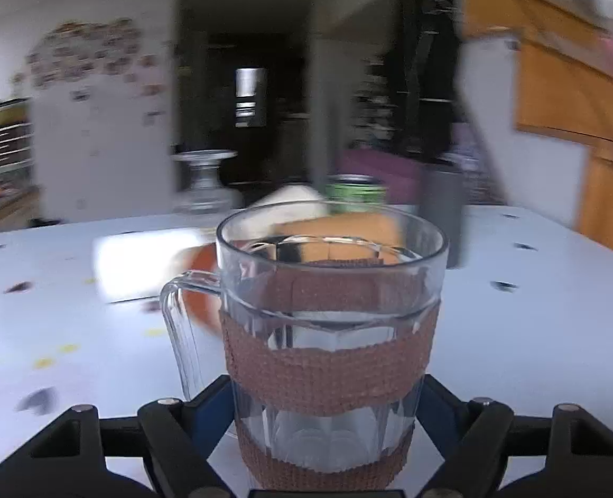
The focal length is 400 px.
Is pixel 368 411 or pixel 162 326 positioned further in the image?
pixel 162 326

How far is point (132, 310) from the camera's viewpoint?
1.087ft

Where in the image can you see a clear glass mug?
[331,328]

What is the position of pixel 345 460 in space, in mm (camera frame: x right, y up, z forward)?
(11, -63, 105)

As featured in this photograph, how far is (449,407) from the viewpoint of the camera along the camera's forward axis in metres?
0.106

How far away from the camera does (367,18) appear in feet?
5.930

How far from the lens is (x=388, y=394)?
10.2cm

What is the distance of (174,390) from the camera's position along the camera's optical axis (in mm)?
233

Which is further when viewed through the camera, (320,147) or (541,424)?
(320,147)

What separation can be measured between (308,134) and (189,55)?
1522 millimetres

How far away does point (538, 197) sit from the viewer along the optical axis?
0.742 m

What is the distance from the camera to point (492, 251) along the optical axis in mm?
495

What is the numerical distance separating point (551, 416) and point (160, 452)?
0.239 m

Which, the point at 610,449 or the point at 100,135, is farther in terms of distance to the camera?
the point at 100,135

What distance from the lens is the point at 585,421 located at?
7.2 centimetres

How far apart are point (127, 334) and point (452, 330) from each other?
268 mm

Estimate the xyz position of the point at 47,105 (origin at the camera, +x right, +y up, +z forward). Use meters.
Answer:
(-1.902, 1.105, 2.312)

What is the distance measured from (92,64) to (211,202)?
8.865 ft
